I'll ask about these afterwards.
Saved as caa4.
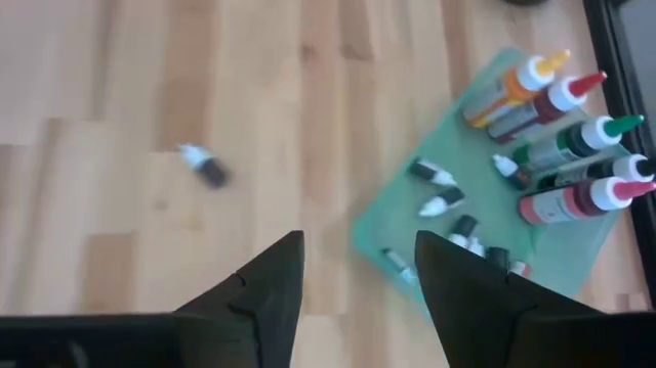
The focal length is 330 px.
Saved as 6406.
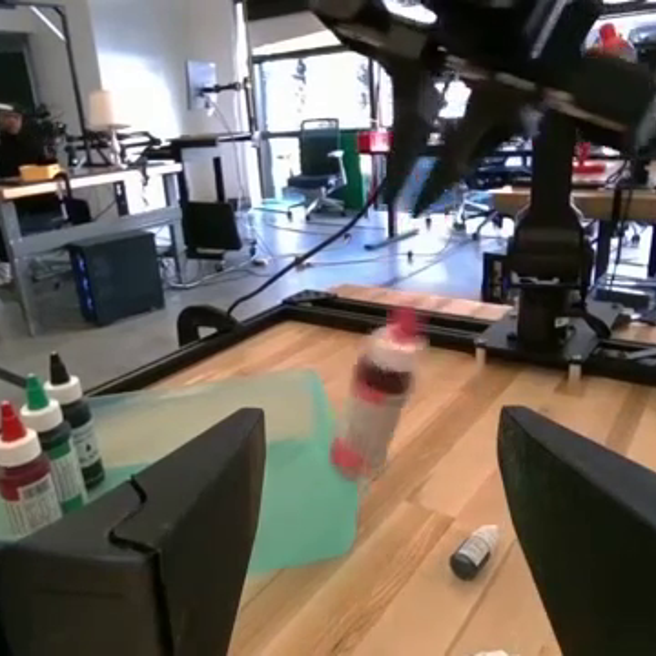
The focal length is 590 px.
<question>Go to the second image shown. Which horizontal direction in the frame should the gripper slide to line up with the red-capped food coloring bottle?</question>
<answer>Left.</answer>
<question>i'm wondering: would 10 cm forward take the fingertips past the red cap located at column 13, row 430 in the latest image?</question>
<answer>No.</answer>
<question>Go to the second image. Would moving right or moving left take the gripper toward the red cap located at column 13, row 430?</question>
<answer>Left.</answer>
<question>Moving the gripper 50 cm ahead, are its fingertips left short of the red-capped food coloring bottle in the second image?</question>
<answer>No.</answer>
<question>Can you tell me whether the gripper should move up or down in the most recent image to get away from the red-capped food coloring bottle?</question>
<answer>Up.</answer>
